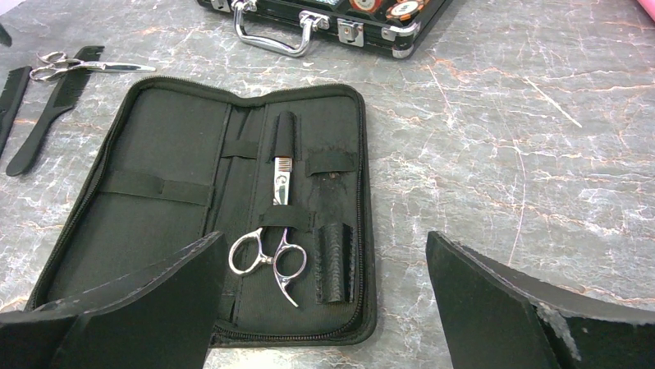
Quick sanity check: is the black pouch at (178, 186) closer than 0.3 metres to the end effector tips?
Yep.
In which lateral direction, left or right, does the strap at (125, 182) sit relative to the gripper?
Left.
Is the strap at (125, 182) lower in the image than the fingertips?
Nope.
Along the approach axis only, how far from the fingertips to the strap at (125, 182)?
0.091 metres.
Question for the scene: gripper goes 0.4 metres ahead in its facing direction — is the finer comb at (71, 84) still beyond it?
Nope.
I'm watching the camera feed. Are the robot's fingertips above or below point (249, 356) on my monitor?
Above.
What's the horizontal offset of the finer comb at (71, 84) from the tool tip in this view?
0.293 metres left.
